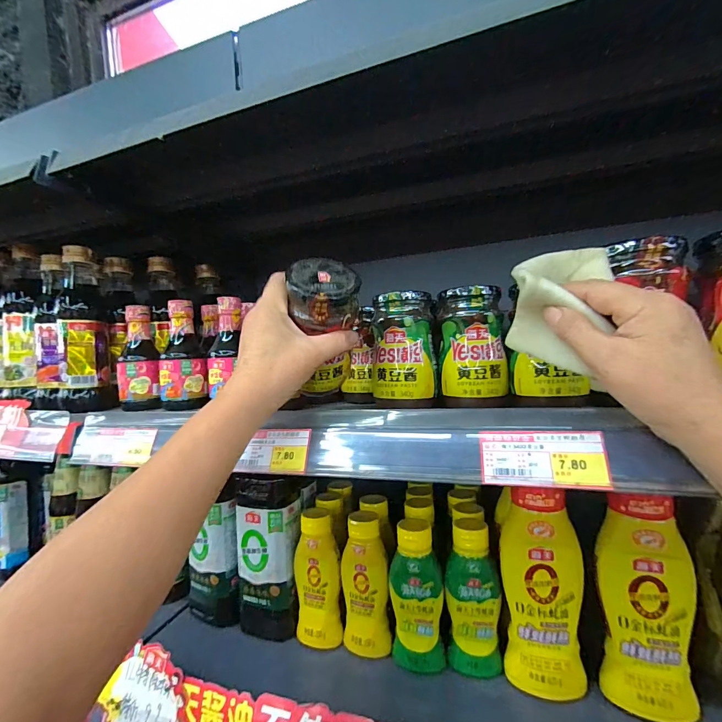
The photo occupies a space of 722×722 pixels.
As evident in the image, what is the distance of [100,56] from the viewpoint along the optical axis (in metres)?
1.038

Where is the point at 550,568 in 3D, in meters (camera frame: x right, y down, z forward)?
(0.196, 0.215, 0.387)

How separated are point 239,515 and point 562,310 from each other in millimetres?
456

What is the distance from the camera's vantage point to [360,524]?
457mm

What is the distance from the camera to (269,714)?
35.8 cm

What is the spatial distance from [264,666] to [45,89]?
1457 mm

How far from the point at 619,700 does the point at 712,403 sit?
368 millimetres

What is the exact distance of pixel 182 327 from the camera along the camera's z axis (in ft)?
1.684

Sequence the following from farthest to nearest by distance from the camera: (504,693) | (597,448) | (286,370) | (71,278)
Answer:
(71,278) > (504,693) > (286,370) > (597,448)

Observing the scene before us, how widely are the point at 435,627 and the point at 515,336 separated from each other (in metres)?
0.348

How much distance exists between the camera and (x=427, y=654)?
1.386 ft

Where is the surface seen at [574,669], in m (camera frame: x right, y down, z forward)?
(0.219, 0.315, 0.382)

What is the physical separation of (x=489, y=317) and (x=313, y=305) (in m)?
0.177

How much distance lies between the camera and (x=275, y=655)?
1.573 feet

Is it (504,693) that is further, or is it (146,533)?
(504,693)

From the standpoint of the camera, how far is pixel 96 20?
3.373ft

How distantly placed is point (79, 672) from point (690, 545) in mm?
556

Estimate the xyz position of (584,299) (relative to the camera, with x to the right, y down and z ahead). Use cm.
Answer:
(15.0, -4.1, 25.0)

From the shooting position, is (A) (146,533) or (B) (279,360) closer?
(A) (146,533)

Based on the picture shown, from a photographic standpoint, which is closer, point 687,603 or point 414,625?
point 687,603

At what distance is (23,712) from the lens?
16.3 centimetres

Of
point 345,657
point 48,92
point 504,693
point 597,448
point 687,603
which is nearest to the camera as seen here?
point 597,448

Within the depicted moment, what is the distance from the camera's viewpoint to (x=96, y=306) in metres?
0.555
